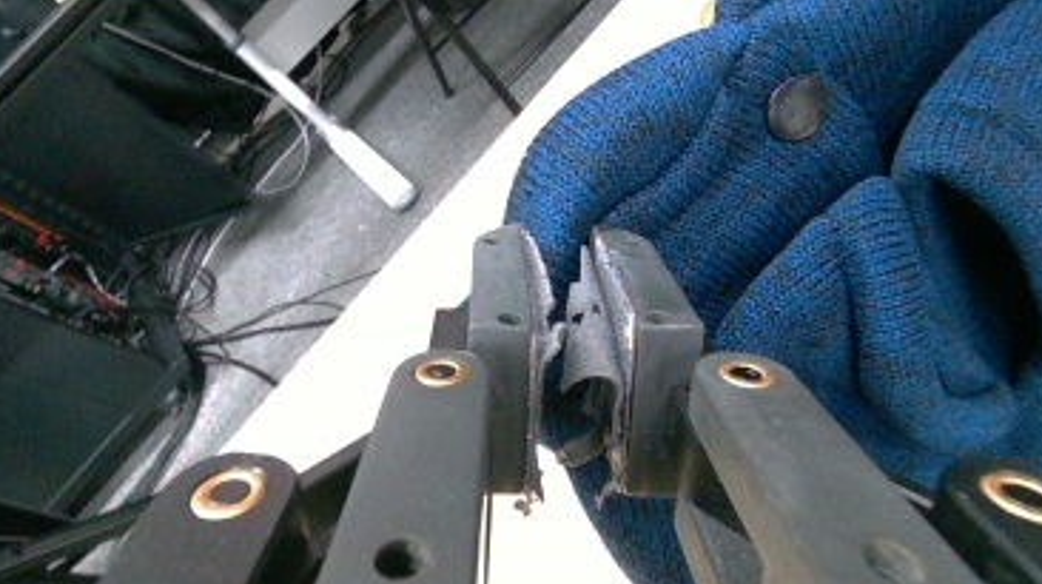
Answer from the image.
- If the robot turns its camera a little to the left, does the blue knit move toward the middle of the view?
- No
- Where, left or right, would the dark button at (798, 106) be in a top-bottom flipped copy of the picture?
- Right
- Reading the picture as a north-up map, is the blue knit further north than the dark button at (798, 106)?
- No
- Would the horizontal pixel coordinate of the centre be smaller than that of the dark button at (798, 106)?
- Yes
